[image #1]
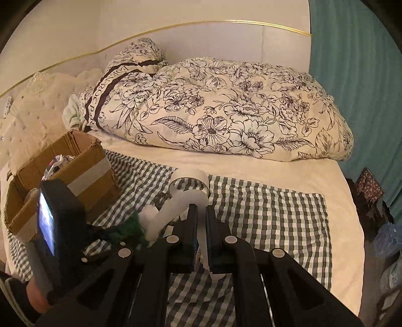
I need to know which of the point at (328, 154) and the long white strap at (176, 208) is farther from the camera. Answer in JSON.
{"estimate": "point at (328, 154)"}

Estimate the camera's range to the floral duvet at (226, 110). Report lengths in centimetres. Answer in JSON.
{"estimate_cm": 42.1}

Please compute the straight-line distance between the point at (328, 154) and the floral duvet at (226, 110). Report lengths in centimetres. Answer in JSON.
{"estimate_cm": 37.3}

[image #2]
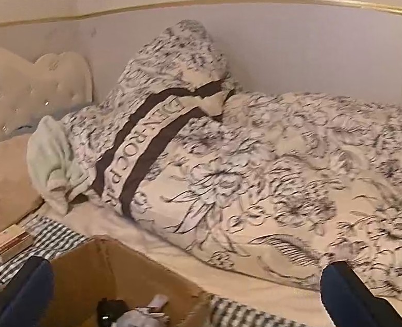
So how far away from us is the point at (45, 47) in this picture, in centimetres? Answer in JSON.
{"estimate_cm": 156.4}

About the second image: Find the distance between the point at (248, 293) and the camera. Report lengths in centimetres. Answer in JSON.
{"estimate_cm": 56.1}

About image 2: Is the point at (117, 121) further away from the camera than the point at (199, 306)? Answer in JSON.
{"estimate": true}

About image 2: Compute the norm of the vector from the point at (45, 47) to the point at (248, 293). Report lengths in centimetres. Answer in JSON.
{"estimate_cm": 165.6}

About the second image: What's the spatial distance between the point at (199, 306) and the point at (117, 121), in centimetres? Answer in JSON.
{"estimate_cm": 53.4}

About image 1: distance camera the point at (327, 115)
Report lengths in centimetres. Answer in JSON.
{"estimate_cm": 37.5}

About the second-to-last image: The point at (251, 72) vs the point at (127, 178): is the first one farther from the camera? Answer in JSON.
{"estimate": true}

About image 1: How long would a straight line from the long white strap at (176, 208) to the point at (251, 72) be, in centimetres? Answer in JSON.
{"estimate_cm": 62.4}

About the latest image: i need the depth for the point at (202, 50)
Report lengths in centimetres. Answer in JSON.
{"estimate_cm": 101.0}

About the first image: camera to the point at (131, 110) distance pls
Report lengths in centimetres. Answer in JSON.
{"estimate_cm": 45.6}

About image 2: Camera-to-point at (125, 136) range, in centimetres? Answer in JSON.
{"estimate_cm": 70.6}

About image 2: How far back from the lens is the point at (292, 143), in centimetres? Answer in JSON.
{"estimate_cm": 68.1}

